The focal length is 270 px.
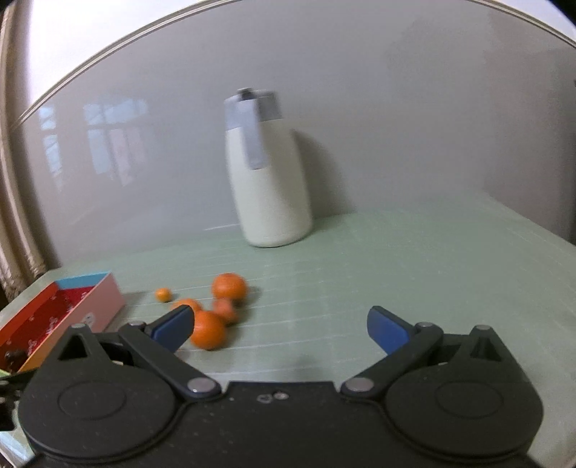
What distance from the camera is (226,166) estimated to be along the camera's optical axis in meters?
0.543

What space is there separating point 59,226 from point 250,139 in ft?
2.363

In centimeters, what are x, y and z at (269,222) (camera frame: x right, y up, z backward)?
(-2.5, 4.0, -44.4)

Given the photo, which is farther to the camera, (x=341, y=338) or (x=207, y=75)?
(x=207, y=75)

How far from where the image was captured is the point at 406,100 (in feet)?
1.522

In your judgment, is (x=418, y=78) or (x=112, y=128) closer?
(x=418, y=78)

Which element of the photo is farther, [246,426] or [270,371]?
[270,371]

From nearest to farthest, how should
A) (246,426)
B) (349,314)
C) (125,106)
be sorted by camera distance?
1. (246,426)
2. (349,314)
3. (125,106)

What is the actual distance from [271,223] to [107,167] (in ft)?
1.536

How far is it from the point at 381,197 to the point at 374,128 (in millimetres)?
150

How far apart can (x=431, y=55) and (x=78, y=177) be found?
0.937 metres

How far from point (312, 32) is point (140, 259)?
2.054 ft

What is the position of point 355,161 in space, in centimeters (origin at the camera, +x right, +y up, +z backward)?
(14.8, 17.6, -52.3)

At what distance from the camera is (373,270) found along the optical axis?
1.087 feet

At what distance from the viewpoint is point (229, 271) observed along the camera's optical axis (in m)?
0.414

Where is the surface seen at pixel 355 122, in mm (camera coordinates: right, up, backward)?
(144, 253, -492)

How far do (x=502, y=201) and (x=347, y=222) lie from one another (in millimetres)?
449

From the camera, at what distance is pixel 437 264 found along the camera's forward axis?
307mm

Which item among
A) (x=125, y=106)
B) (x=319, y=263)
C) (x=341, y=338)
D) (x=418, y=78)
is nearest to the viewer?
(x=341, y=338)

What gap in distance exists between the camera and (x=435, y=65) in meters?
0.422

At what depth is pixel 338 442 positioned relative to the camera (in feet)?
0.130

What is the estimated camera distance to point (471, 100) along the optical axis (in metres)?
0.440

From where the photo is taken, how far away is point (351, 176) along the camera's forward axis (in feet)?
1.758
